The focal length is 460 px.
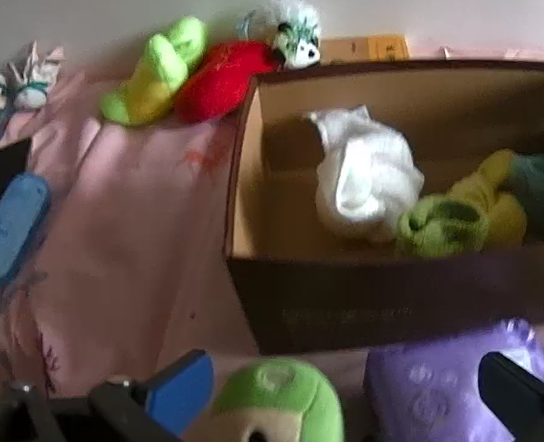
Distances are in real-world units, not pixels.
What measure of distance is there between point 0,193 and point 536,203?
579 millimetres

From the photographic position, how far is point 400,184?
0.32 m

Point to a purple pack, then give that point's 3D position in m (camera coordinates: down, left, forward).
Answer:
(433, 401), at (0.088, -0.076, 0.199)

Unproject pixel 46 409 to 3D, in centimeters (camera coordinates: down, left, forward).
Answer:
(3.8, 4.9, 8.2)

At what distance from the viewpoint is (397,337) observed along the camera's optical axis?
27.0 cm

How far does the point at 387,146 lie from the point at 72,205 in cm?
33.4

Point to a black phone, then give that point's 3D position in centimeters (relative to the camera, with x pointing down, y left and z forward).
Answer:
(2, 171), at (-6.8, 36.0, 52.7)

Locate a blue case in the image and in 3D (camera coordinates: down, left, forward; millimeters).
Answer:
[8,230], at (6, 284, 430)

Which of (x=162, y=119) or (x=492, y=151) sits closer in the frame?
(x=492, y=151)

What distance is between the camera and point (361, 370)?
28.3cm

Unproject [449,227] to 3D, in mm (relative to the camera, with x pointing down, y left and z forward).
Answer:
(4, -114, 278)

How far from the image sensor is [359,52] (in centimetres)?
58.5

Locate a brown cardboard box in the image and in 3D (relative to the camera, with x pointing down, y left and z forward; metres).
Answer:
[458,304], at (0.046, -0.103, 0.237)

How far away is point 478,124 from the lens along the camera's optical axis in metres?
0.39

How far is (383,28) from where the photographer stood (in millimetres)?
605

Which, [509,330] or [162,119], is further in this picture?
[162,119]

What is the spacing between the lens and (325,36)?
2.051 feet

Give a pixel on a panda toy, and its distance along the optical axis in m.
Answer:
(296,35), 0.554 m

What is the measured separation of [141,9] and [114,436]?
2.215ft

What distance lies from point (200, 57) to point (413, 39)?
0.30m

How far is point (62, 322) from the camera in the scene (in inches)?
14.32

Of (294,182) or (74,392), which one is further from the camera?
(294,182)
